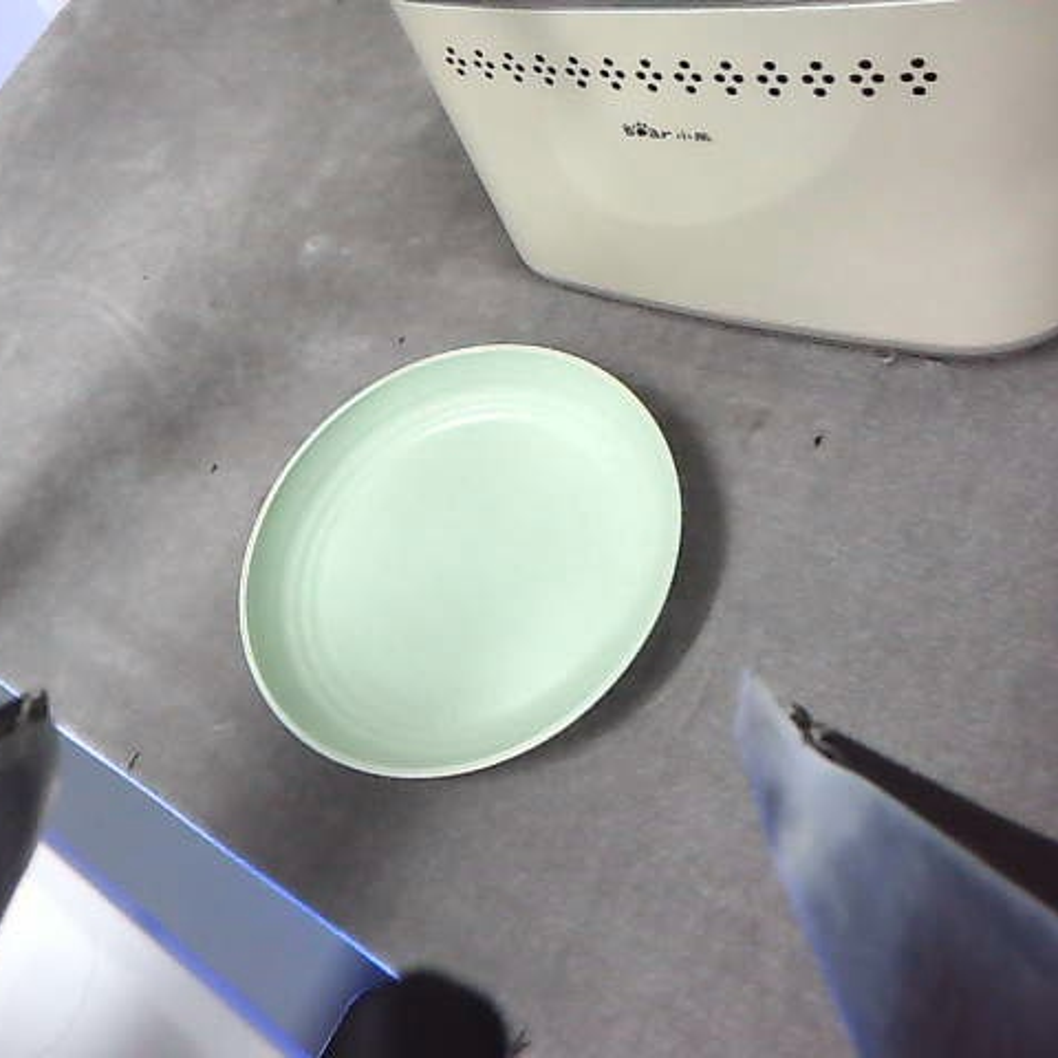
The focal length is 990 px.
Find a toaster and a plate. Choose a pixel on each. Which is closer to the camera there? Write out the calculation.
Toaster: pixel (862, 170), depth: about 30.6 cm
Plate: pixel (461, 560), depth: about 42.6 cm
Depths: 30.6 < 42.6
Closer to the camera: toaster
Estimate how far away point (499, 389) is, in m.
0.447
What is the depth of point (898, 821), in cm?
10.0
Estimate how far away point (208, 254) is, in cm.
62.1
